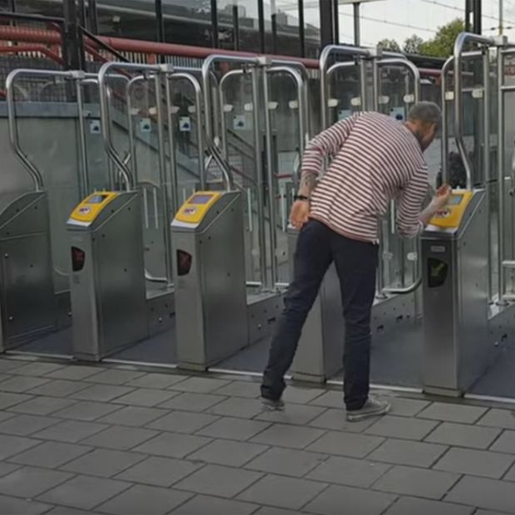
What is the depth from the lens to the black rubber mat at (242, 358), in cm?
544.1
